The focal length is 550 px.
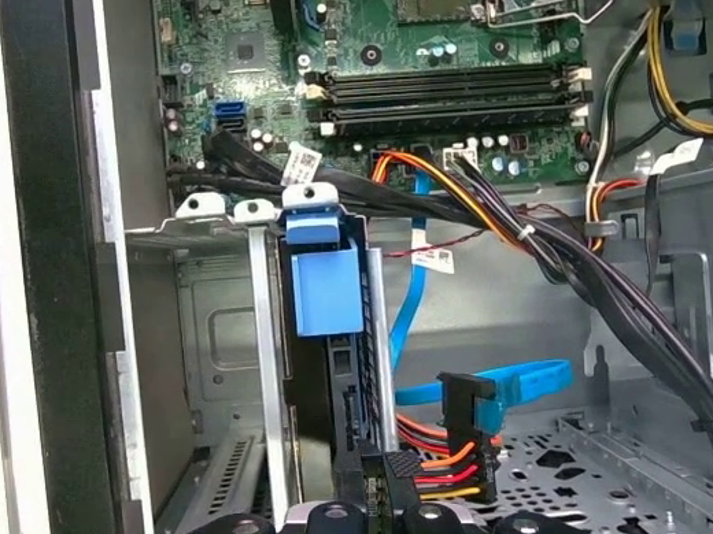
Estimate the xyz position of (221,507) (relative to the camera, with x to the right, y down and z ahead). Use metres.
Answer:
(-0.055, 0.099, 0.220)

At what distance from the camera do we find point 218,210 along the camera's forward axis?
0.167 metres

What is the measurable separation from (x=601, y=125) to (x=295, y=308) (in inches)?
9.42

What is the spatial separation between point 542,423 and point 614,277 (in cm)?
12.8

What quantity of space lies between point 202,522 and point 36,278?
11.6cm

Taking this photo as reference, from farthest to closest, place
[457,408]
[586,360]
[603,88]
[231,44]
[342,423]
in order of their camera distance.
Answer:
[603,88] → [231,44] → [586,360] → [457,408] → [342,423]

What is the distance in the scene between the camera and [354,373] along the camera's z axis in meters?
0.177

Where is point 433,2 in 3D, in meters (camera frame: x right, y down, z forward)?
(0.044, -0.153, 0.313)

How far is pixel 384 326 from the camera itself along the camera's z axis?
0.185 meters

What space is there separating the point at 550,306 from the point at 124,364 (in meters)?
0.262

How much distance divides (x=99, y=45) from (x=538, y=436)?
30.0cm

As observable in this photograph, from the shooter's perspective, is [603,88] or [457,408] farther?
[603,88]

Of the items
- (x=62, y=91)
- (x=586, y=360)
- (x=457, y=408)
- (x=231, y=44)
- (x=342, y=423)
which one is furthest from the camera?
(x=231, y=44)

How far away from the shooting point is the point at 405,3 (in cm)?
31.2

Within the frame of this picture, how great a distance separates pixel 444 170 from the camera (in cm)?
26.9

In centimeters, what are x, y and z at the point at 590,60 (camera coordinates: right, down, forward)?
(14.0, -12.4, 33.0)

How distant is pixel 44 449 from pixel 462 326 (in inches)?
9.53

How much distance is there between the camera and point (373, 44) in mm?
312

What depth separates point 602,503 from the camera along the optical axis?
0.238 meters

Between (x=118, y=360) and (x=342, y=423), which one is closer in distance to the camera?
(x=118, y=360)

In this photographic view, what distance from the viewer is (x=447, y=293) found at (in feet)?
1.100

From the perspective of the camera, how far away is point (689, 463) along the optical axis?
0.859 ft

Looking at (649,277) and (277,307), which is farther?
(649,277)
